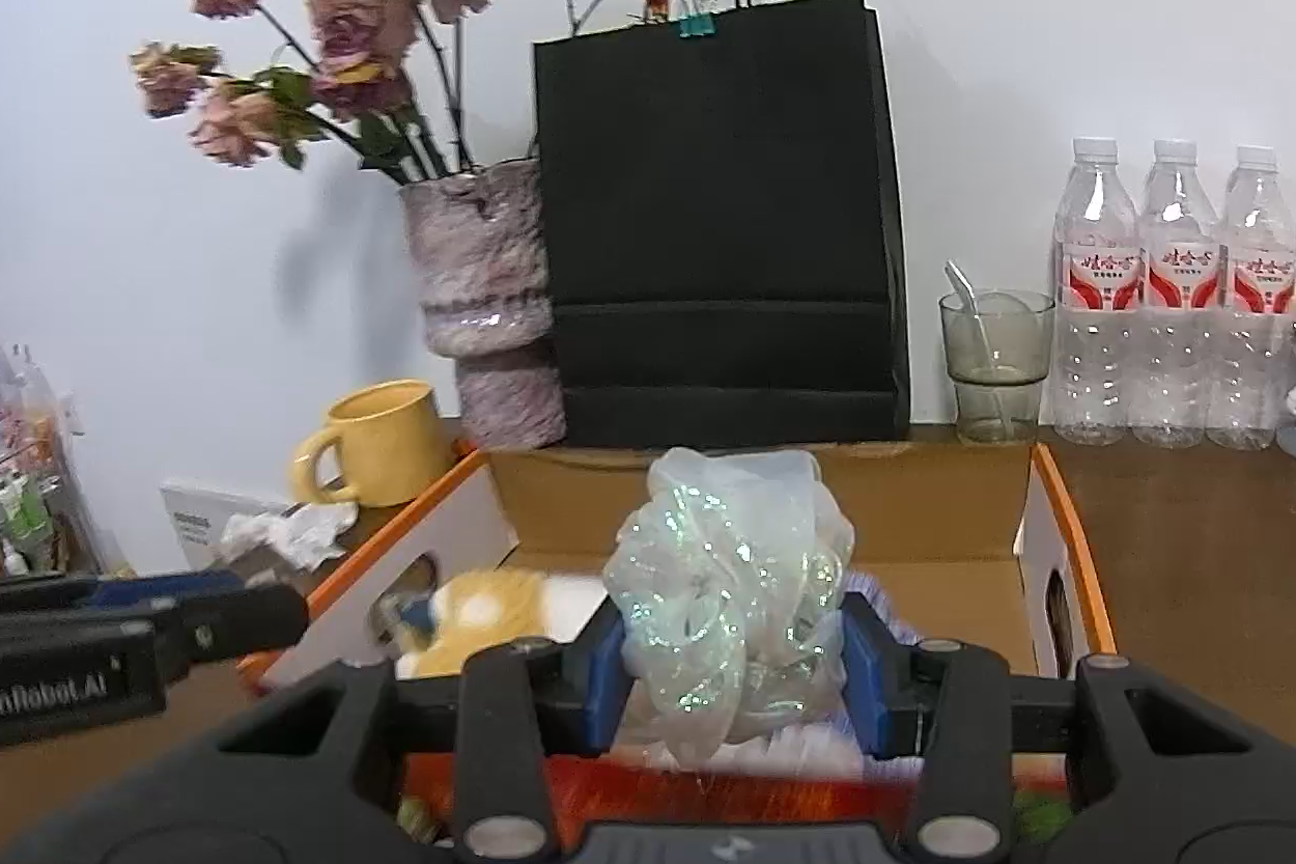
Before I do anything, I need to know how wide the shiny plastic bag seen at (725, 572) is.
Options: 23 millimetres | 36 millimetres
36 millimetres
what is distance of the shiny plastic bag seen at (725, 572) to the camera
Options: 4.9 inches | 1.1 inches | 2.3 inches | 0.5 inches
4.9 inches
